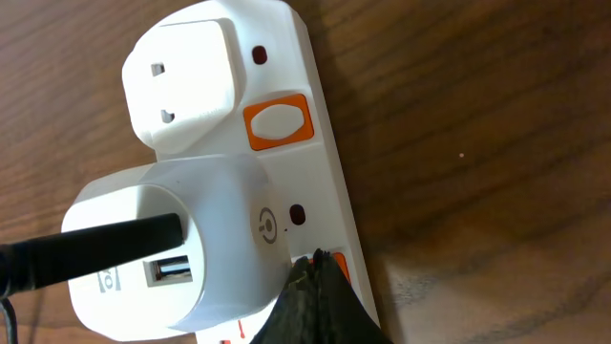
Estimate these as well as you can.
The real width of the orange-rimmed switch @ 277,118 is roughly 22 millimeters.
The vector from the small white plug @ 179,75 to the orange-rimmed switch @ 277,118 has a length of 40 millimeters.
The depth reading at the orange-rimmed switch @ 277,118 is 104 millimeters.
